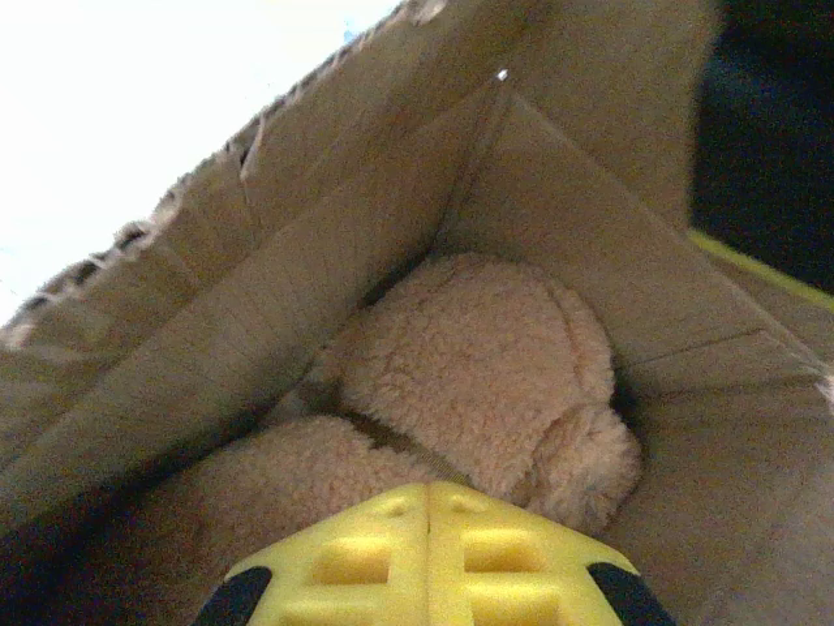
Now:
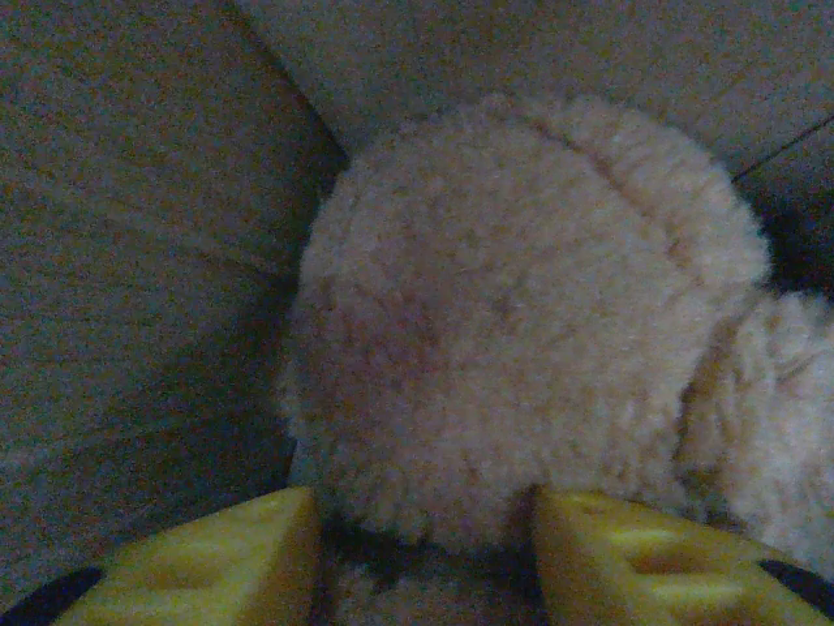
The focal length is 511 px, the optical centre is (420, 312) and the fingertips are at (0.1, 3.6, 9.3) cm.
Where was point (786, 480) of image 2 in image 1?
[574, 472]
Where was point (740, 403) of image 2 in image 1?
[572, 434]
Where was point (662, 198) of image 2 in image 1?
[582, 344]
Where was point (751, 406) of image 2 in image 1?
[575, 437]
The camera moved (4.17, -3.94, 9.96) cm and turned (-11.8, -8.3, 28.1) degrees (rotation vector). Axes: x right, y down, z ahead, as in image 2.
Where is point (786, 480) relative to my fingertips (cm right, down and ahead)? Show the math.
In image 1: (574, 472)
Lens distortion: small
Without the rotation = (574, 472) rotated by (11.8, 8.3, -28.1) degrees = (686, 261)
Disparity in y = 261 - 480 = -219 px
Pixels from centre = 261 - 312 = -51 px
Depth = (focal length * move down - pixels from centre * move ahead) / disparity = (511 * (-3.94) - (-51) * 9.96) / (-219) = (-2013.34 - (-507.96)) / (-219) = -1505.38 / (-219) = 6.9 cm
Right of the camera = (x - centre x) * depth / focal length = (786 - 420) * 6.9 / 511 = 4.9 cm
Down from the camera = (y - centre y) * depth / focal length = (480 - 312) * 6.9 / 511 = 2.3 cm
Offset = (right, down, depth) - fingertips = (4.9, 2.3, 6.9) - (0.1, 3.6, 9.3) = (4.8, -1.3, -2.4) cm
Between the fingers? no
